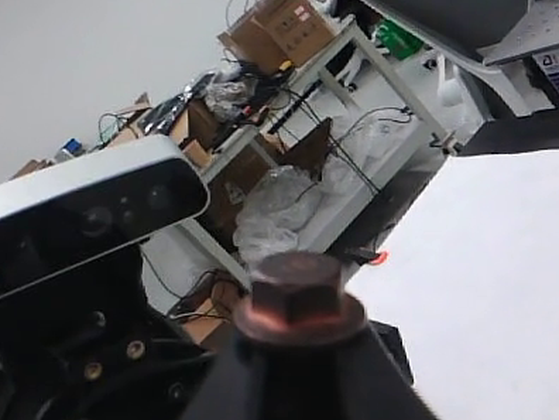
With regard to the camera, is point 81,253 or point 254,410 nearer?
point 254,410

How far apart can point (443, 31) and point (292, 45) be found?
5.150ft

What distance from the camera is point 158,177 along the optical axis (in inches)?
10.06

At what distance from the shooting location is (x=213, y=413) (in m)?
0.09

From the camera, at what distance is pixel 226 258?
9.670 feet

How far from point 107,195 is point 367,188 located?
2.90 meters

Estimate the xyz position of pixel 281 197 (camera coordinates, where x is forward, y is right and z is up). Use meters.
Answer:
(3.290, 0.010, 0.061)

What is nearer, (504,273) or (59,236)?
(59,236)

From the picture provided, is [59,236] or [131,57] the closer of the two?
[59,236]

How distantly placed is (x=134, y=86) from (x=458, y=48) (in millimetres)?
3301

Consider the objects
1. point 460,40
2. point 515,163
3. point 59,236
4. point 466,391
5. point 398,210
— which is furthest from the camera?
point 398,210

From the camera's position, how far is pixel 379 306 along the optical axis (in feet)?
2.33

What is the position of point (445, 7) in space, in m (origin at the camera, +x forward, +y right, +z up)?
(1.431, 0.348, 0.423)

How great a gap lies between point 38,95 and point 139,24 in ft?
2.57

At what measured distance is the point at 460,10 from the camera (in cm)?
142.4

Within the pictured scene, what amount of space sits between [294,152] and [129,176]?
3.15 metres

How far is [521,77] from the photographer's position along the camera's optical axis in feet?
2.86

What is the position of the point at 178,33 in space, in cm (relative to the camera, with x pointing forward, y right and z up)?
(458.4, -67.4, 117.8)

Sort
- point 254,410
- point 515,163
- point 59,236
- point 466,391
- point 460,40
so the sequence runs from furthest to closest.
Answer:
point 460,40 → point 515,163 → point 466,391 → point 59,236 → point 254,410

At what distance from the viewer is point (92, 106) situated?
14.497 feet

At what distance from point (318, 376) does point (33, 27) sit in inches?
182.00

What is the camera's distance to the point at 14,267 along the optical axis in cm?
22.8

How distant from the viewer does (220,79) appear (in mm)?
3154
